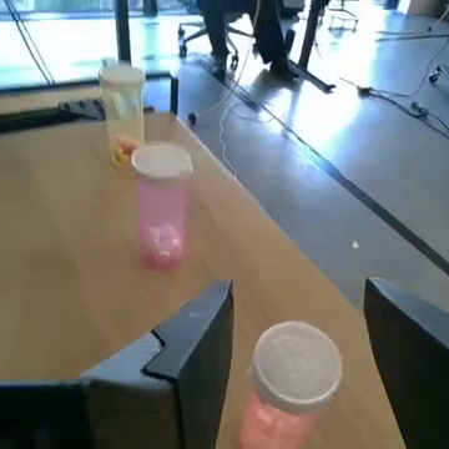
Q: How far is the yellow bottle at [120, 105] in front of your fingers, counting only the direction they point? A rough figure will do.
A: 16 cm
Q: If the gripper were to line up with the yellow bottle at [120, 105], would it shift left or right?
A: left
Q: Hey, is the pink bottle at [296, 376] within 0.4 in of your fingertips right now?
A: no
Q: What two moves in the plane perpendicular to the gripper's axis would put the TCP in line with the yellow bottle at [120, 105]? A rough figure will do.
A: left by 10 cm, up by 4 cm
